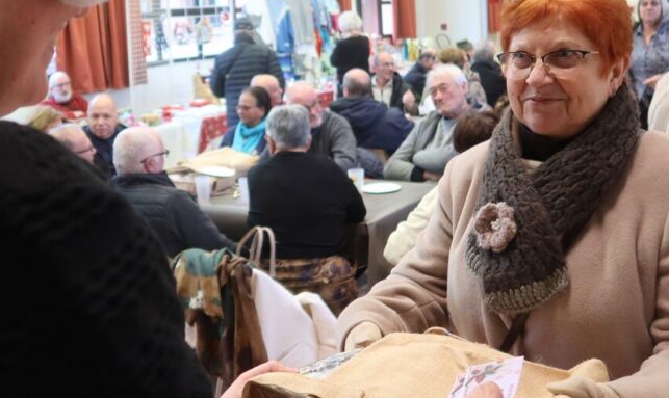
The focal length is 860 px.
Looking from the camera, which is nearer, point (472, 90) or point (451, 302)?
point (451, 302)

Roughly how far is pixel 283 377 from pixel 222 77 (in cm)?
628

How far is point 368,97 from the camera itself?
6.27 metres

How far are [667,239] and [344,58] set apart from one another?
6965mm

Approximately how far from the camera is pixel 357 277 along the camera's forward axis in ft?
14.7

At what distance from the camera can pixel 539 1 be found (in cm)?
165

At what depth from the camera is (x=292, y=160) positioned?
398 centimetres

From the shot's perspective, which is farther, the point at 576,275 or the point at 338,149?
the point at 338,149

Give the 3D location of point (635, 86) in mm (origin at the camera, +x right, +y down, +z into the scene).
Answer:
(1947, -728, 5570)

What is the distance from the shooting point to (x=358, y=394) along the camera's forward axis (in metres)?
1.25

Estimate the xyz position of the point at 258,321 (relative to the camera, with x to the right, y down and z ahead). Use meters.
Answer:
(-0.28, 0.45, 3.13)

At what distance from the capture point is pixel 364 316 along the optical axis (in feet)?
5.45

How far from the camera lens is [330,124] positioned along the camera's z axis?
5.46 m

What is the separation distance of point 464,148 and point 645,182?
2623 millimetres

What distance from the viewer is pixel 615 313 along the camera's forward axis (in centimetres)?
149

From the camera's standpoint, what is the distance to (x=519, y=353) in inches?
63.1

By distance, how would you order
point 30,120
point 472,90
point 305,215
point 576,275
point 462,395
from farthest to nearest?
point 472,90
point 30,120
point 305,215
point 576,275
point 462,395

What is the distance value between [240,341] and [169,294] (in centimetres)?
268

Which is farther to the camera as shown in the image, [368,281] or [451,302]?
[368,281]

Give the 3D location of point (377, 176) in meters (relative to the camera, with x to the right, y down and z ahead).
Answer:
(0.28, -0.15, 5.57)

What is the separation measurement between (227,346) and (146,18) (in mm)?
5003

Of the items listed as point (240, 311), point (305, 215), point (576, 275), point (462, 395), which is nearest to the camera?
point (462, 395)

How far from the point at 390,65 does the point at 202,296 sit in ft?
18.0
